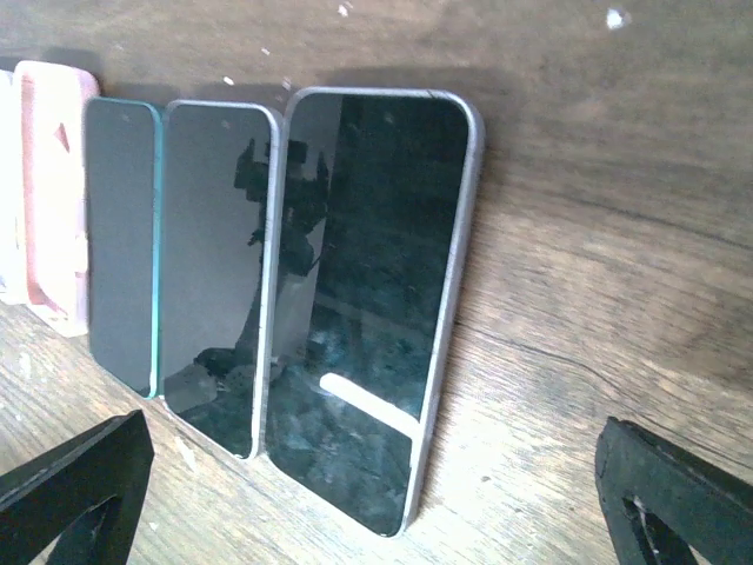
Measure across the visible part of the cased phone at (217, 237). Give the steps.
True size ≈ 14.3 cm
Opposite edges: (209, 435), (224, 104)
Size in pixels = sqrt((224 - 209)^2 + (435 - 104)^2) = 331 px
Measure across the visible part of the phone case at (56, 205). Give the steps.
True size ≈ 15.5 cm
Opposite edges: (56, 65), (56, 330)
Size in pixels = 330 - 65 = 265 px
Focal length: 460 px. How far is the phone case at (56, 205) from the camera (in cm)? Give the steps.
Depth = focal length * true size / size in pixels = 460 * 15.5 / 265 = 26.9 cm
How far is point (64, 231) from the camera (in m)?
0.272
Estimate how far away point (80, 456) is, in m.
0.074
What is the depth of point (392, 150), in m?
0.135
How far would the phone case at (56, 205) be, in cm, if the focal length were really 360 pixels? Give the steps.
Depth = focal length * true size / size in pixels = 360 * 15.5 / 265 = 21.1 cm
